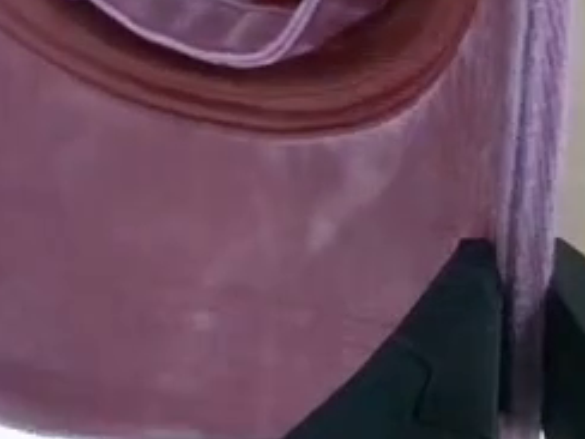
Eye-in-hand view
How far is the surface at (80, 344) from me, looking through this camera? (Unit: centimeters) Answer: 19.6
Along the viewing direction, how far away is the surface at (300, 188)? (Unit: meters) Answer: 0.166
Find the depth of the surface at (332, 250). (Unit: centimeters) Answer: 16.7
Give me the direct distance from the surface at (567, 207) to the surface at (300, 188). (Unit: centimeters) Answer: 5.6
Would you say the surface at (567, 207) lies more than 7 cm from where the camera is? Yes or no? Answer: Yes.
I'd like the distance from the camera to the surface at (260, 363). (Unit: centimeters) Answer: 18.3
